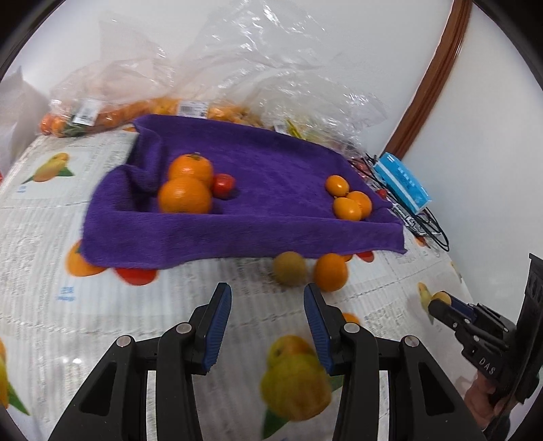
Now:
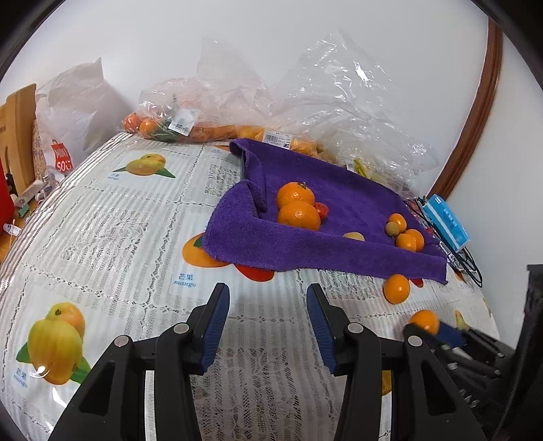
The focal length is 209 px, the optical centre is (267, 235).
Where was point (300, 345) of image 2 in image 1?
hidden
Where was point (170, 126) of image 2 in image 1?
[76, 119]
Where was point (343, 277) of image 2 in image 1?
[254, 265]
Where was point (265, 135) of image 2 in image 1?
[180, 106]
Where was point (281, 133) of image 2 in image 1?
[197, 102]
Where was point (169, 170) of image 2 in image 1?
[70, 168]
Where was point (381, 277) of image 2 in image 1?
[312, 257]
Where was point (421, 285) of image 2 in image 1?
[371, 259]
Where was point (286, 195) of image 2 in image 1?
[175, 172]
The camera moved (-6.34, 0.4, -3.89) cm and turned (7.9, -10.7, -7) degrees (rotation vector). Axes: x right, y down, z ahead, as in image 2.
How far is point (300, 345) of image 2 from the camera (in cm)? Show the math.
In image 1: hidden, so can't triangulate
Depth by eye ≈ 13.7 cm
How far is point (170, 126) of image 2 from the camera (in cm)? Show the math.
In image 1: (76, 119)
Lens distortion: too large to triangulate
Depth by eye ≈ 27.1 cm
